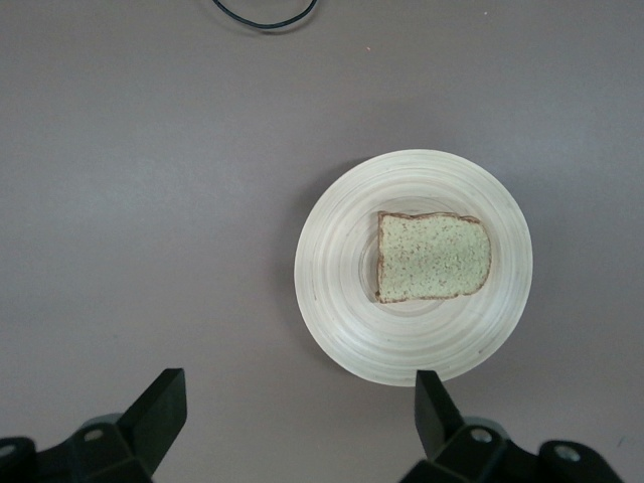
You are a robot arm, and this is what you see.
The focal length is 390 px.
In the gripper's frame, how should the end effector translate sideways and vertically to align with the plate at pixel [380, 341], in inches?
Right by 3.3 in / down by 3.8 in
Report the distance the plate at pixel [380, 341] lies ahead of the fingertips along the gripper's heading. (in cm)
Approx. 34.9 cm
